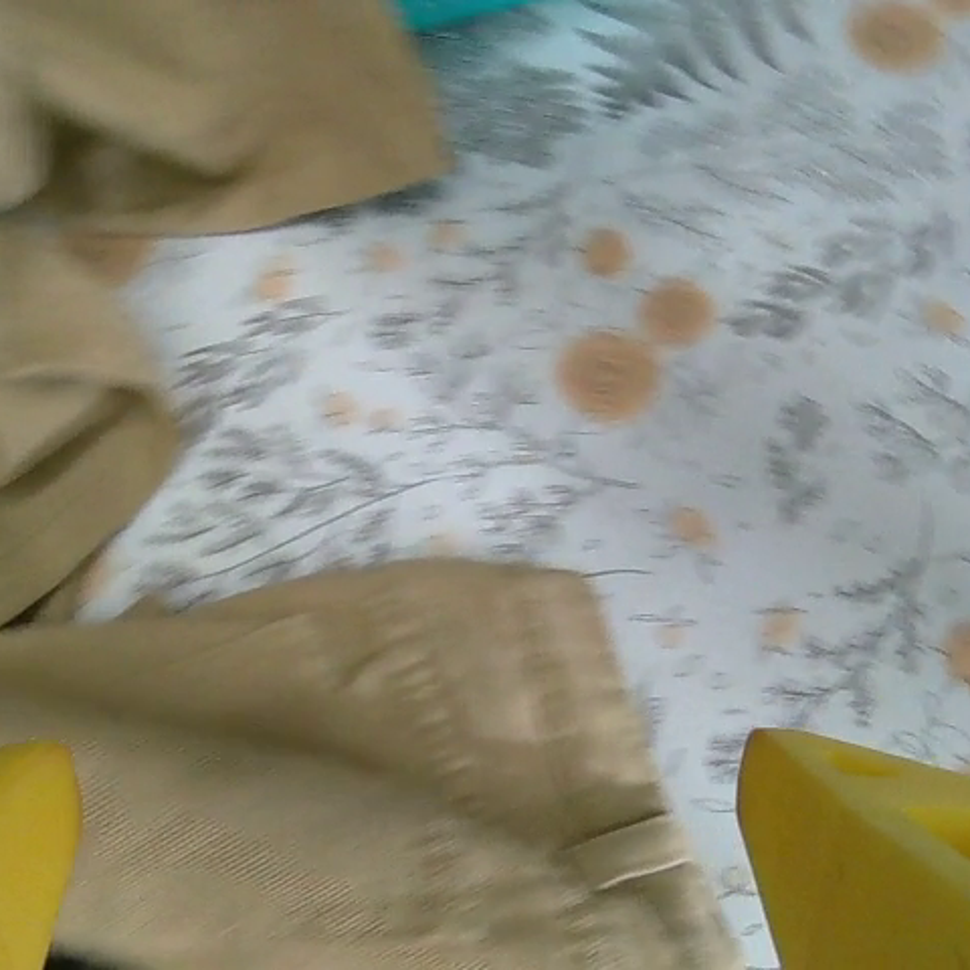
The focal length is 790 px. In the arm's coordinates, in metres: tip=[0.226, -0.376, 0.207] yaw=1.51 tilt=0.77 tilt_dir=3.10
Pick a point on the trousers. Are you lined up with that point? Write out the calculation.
Trousers: pixel (1, 425)
Spot straight below the gripper: (411, 754)
Gap right in the picture ≈ -0.147 m
Gap up in the picture ≈ 0.114 m
Picture right, in the arm's axes = (cos(yaw), sin(yaw)) = (cos(1.51), sin(1.51)) = (0.061, 0.998)
Picture up, in the arm's axes = (-sin(yaw), cos(yaw)) = (-0.998, 0.061)
Move = gap right * picture right + gap up * picture up = -0.147 * (0.061, 0.998) + 0.114 * (-0.998, 0.061) = (-0.123, -0.140) m
Goal = tip + move = (0.226, -0.376) + (-0.123, -0.140) = (0.103, -0.516) m
Distance to move = sqrt((-0.123)^2 + (-0.140)^2) = 0.186 m
Lined up (within 0.02 m)? 0.186 >= 0.02, so no
